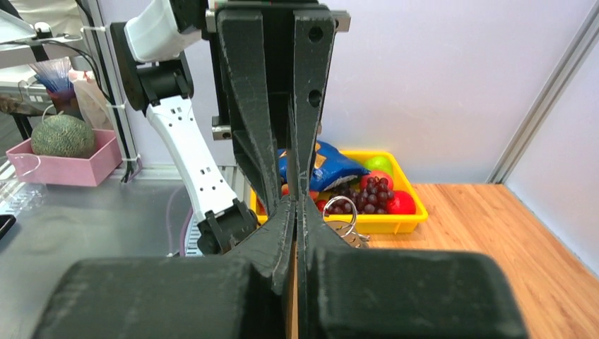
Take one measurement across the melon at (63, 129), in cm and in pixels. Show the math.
Real span ≈ 9.5 cm
Edges: (62, 156), (65, 115)
Apparent span = √((65 - 62)² + (156 - 115)²) = 41 px
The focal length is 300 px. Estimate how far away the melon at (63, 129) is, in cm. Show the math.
Depth = focal length × real span / apparent span = 300 × 9.5 / 41 = 69.5 cm
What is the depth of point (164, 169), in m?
0.760
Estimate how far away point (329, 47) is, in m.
0.158
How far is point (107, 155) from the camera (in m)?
0.700
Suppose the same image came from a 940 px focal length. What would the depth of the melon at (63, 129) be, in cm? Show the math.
Depth = focal length × real span / apparent span = 940 × 9.5 / 41 = 217.8 cm
